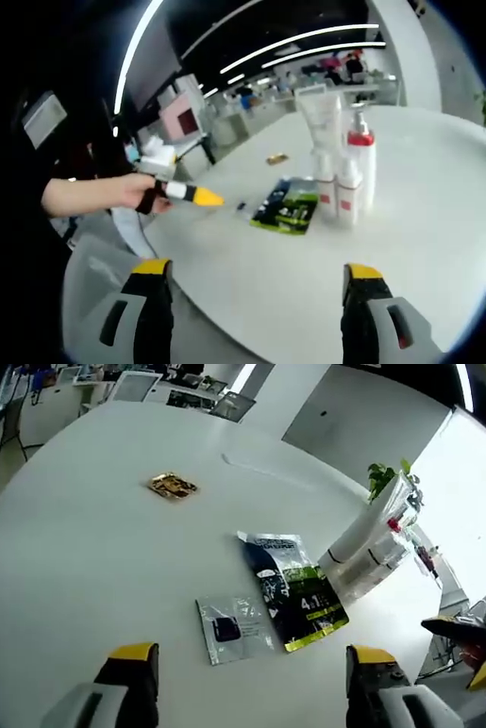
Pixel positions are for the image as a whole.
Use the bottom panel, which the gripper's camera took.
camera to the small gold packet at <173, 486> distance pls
10.8 inches
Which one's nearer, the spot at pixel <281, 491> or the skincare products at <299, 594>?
the skincare products at <299, 594>
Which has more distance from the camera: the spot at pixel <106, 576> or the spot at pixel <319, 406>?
the spot at pixel <319, 406>
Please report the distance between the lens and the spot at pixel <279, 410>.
91.2 inches
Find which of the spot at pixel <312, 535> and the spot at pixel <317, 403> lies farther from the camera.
the spot at pixel <317, 403>
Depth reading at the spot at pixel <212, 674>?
5.2 inches
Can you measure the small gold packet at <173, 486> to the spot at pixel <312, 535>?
9.9 inches
